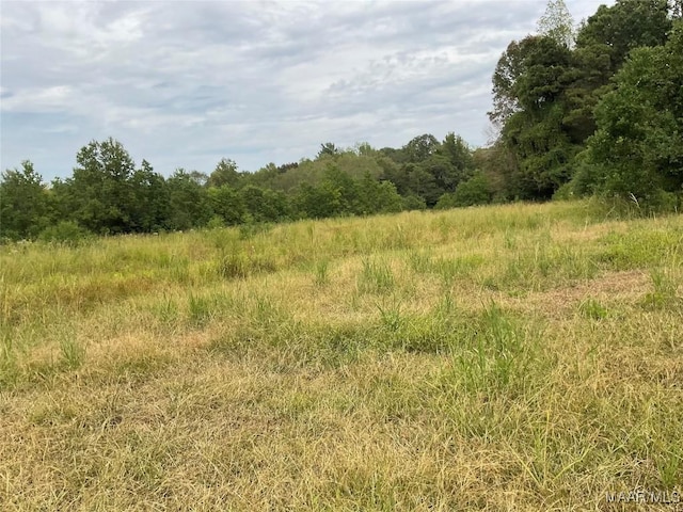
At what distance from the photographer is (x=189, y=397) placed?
2.78 metres

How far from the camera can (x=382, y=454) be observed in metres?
2.09

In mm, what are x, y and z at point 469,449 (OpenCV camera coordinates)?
(585, 889, 2094)

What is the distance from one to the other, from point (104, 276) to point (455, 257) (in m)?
5.05

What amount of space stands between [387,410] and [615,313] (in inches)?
82.8

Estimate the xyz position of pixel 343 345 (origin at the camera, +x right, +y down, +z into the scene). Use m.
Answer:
(0.01, 0.68, 3.50)

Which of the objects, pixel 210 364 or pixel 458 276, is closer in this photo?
pixel 210 364

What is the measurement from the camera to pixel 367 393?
8.95 feet

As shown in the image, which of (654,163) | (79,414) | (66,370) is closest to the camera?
(79,414)

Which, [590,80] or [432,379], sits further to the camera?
[590,80]

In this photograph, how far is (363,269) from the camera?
5.93 metres

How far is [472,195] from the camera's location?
41.6 m

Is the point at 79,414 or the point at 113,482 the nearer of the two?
the point at 113,482

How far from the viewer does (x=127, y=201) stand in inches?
1102

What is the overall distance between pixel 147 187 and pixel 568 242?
27.6 metres

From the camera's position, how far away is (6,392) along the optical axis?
118 inches

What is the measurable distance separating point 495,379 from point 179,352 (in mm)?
2289

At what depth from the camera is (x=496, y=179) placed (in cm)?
3509

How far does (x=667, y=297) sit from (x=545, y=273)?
1.40 m

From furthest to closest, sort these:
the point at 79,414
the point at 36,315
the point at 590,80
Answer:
the point at 590,80 > the point at 36,315 > the point at 79,414

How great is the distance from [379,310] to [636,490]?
2464 mm

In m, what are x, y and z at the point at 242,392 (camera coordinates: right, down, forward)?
(-0.61, 0.84, 2.82)

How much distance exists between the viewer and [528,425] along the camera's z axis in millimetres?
2180
